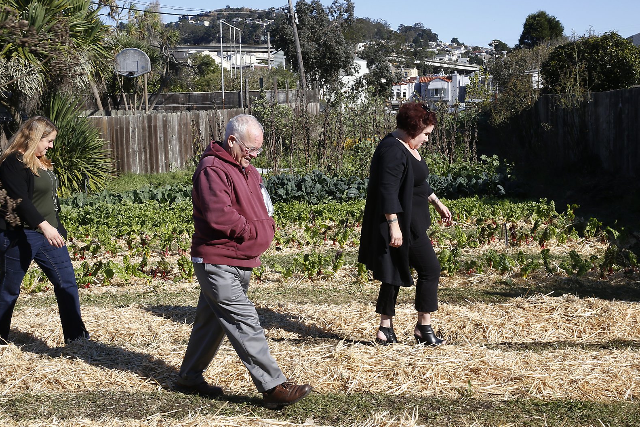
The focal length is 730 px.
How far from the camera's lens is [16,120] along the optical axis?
14.2 m

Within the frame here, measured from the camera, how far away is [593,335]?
18.7 ft

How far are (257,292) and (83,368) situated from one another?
249 centimetres

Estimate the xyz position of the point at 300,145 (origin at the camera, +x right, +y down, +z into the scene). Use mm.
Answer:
(-420, -1490, 15932)

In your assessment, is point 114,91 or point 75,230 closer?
point 75,230

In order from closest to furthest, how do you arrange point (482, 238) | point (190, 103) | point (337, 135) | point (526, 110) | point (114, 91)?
point (482, 238) < point (337, 135) < point (526, 110) < point (114, 91) < point (190, 103)

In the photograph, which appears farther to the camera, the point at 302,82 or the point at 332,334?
the point at 302,82

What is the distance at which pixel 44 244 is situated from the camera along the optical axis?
5.27 meters

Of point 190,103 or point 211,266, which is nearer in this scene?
point 211,266

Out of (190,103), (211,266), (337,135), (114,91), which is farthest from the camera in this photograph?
(190,103)

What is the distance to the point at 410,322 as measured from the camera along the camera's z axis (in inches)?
237

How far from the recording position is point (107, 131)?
57.4 feet

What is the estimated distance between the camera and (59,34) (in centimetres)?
300

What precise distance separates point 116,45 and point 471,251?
34.5 feet

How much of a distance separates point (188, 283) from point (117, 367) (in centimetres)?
268

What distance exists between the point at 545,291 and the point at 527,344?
1.60 m

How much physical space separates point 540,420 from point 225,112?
16.9 metres

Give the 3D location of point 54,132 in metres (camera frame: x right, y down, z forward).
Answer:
(-1.89, -0.58, 5.18)

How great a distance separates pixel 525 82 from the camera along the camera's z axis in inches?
833

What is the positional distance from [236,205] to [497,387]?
6.65ft

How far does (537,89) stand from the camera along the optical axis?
21383 mm

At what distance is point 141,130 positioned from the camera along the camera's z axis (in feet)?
59.8

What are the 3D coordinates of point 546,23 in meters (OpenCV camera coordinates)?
(18.04, -15.10, 57.60)
